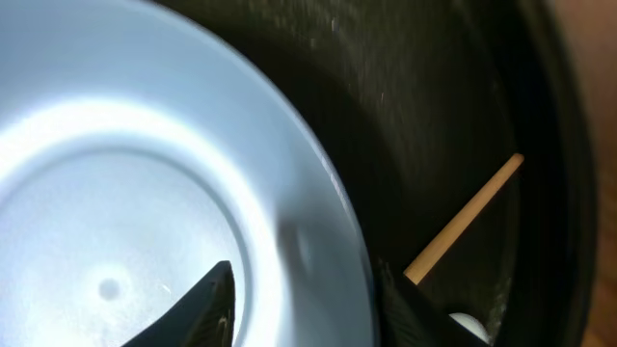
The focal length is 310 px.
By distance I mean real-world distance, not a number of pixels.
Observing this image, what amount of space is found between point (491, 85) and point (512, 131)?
2.0 centimetres

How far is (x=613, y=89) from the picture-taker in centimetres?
13.3

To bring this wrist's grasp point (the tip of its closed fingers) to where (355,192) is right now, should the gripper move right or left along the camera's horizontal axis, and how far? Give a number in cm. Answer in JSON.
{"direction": "right", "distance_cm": 2.0}

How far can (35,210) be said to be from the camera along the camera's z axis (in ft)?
0.410

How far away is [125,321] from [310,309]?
0.247 ft

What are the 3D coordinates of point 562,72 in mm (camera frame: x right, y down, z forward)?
(94, -36, 113)

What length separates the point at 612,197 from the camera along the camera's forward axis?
0.428ft

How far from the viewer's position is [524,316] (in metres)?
0.119

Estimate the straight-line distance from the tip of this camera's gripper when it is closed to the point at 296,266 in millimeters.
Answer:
21

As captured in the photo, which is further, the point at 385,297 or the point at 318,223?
the point at 318,223

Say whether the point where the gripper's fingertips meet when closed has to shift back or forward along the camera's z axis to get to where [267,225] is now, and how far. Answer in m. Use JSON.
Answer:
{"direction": "forward", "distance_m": 0.024}

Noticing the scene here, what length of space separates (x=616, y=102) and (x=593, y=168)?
0.046 m

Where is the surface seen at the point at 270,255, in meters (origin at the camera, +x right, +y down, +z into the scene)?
(-0.013, 0.032, 0.120)

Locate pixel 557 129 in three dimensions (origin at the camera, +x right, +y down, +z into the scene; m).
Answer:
(0.093, -0.016, 0.114)

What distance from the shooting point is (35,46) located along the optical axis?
4.05 inches

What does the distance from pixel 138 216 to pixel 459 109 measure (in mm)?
137

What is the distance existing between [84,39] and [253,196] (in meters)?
0.076

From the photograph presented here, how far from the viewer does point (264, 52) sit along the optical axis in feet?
0.428

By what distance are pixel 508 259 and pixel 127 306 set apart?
0.506ft

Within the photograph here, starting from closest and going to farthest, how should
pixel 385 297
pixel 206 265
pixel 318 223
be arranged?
pixel 385 297 < pixel 318 223 < pixel 206 265

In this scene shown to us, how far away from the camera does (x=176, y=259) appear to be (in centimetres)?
12.4

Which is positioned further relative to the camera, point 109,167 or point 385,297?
point 109,167

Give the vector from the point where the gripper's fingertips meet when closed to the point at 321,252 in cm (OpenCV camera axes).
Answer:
(0.6, -0.8, 1.0)

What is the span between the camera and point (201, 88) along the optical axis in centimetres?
10.7

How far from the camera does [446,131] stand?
128mm

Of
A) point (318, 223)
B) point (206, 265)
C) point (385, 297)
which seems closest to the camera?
point (385, 297)

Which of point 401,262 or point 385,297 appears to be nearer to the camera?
point 385,297
